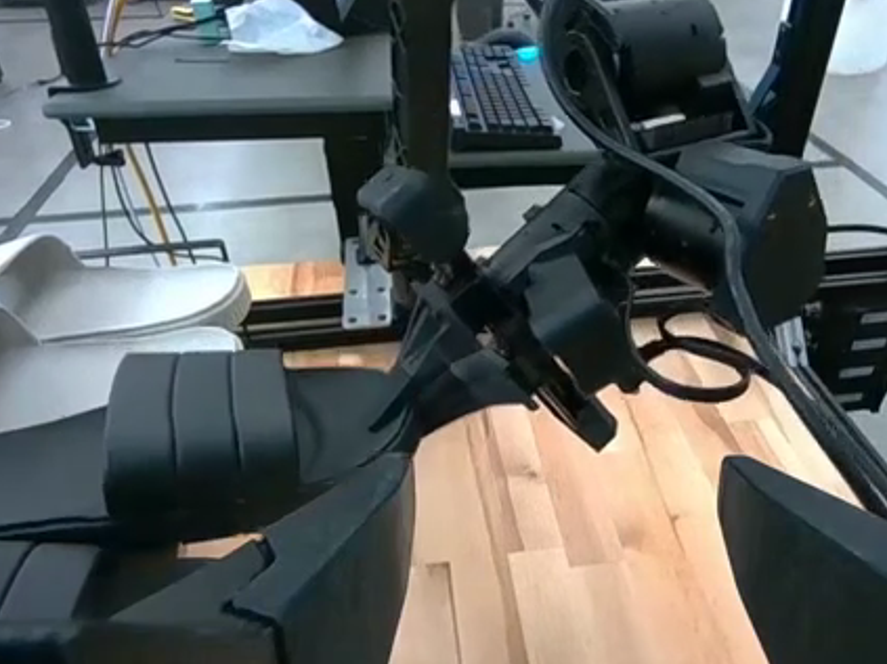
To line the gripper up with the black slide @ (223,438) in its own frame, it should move 140 mm to the left and 81 mm down.
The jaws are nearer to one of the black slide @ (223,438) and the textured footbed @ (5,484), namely the black slide.
